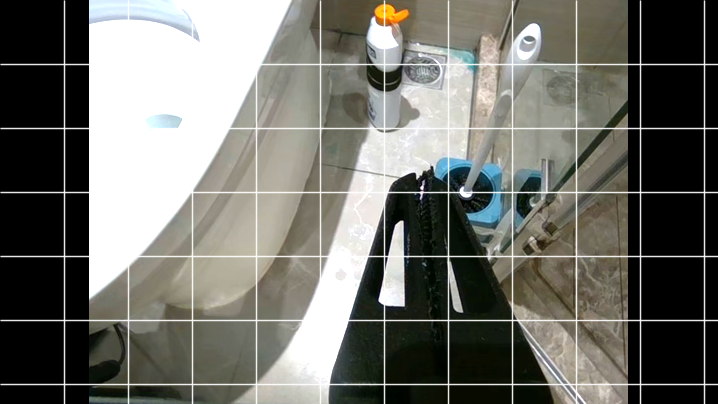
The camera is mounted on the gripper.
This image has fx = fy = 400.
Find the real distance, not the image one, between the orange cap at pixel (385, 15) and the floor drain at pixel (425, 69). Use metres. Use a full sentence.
The Euclidean distance from the orange cap at pixel (385, 15) to the floor drain at pixel (425, 69) measures 0.313 metres.
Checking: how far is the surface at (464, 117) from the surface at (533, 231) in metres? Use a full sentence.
The vector from the surface at (464, 117) to the surface at (533, 231) has a length of 0.470 metres.
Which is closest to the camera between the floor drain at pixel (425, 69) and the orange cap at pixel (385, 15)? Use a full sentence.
Between the floor drain at pixel (425, 69) and the orange cap at pixel (385, 15), the one that comes first in depth is the orange cap.
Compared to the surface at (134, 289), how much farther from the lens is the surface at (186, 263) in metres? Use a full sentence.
The additional distance from the camera to the surface at (186, 263), beyond the surface at (134, 289), is 0.069 metres.
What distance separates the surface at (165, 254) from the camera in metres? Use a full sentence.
The surface at (165, 254) sits 0.369 metres from the camera.
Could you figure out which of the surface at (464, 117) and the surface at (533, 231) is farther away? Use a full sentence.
Checking the surface at (464, 117) against the surface at (533, 231), the farther from the camera turns out to be the surface at (464, 117).
